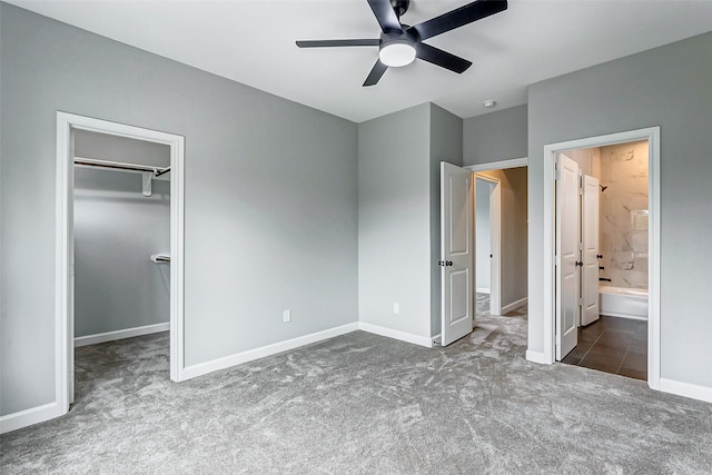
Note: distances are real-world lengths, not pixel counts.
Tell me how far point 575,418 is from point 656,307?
1202 mm

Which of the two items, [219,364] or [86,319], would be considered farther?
[86,319]

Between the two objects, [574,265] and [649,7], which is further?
[574,265]

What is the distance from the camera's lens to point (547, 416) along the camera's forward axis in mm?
2420

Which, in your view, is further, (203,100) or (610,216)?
(610,216)

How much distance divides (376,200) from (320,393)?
245cm

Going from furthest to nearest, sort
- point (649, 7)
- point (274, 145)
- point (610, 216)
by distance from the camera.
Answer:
point (610, 216), point (274, 145), point (649, 7)

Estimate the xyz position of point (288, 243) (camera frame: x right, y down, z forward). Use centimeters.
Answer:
(-73, 6, 389)

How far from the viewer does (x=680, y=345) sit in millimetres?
2750

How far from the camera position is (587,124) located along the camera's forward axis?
3.14 metres

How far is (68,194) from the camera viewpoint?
252 cm

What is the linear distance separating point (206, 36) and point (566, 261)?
379 centimetres

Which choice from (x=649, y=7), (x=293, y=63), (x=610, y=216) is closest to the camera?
(x=649, y=7)

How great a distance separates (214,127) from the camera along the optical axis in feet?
10.7

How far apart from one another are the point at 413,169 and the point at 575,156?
7.19 ft

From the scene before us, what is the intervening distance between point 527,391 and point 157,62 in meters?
3.97

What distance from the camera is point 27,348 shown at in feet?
7.73

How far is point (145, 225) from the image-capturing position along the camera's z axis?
4406 millimetres

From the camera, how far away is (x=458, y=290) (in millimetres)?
4219

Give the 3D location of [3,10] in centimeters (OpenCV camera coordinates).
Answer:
(-221, -142, 224)

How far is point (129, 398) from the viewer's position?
8.83ft

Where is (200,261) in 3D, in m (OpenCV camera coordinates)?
(-1.38, 0.22, 3.18)

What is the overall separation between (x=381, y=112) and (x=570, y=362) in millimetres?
3355
